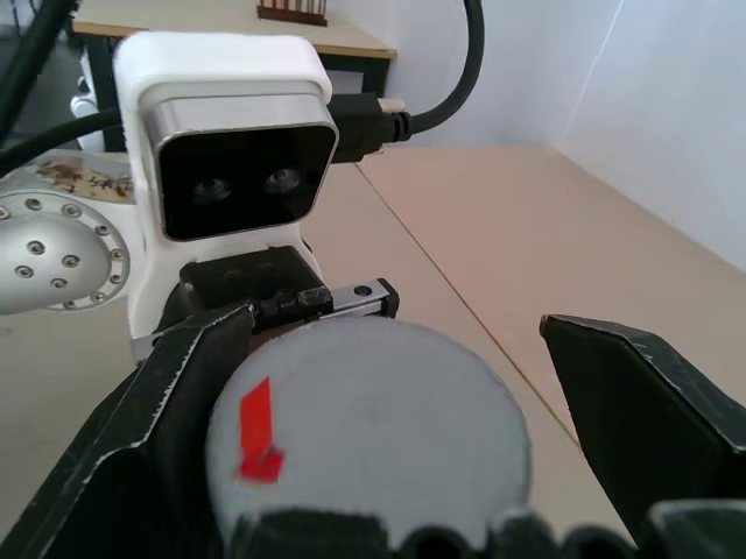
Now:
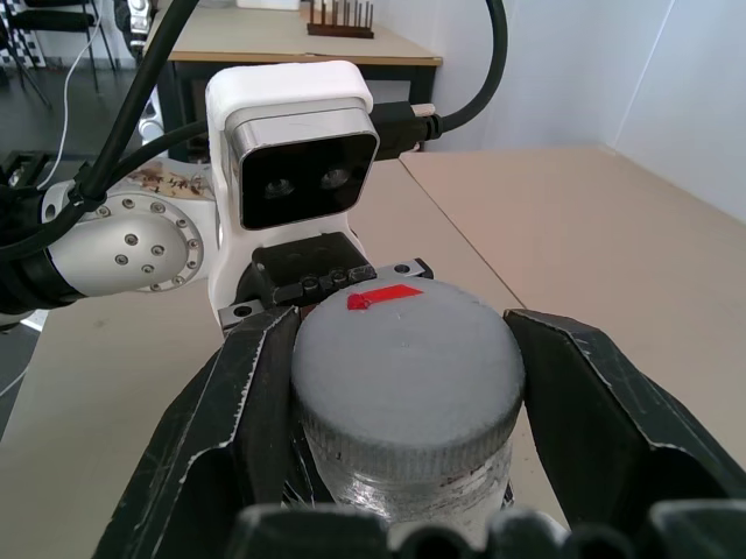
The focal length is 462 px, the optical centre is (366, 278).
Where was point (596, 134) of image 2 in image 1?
[546, 138]
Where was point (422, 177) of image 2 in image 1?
[374, 177]
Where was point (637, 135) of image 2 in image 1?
[585, 141]
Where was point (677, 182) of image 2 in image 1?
[622, 189]
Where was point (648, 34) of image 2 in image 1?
[598, 42]
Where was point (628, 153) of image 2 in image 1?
[577, 158]
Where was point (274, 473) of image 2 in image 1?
on the gripper
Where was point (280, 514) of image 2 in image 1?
on the gripper
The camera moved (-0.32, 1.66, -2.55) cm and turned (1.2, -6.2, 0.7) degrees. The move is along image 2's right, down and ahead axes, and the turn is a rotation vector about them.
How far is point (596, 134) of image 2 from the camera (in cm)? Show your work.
Match in image 1: (546, 138)
Lens distortion: small
Without the rotation = (546, 138) rotated by (-1.2, 6.2, -0.7) degrees = (603, 139)
Parallax in x = 603 − 596 = 7 px, too small to triangulate
Depth ≈ 79.1 cm
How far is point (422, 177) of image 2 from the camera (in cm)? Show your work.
Match in image 1: (374, 177)
Lens distortion: small
Without the rotation = (374, 177) rotated by (-1.2, 6.2, -0.7) degrees = (423, 186)
Parallax in y = 186 − 177 = 9 px, too small to triangulate
Depth ≈ 63.6 cm
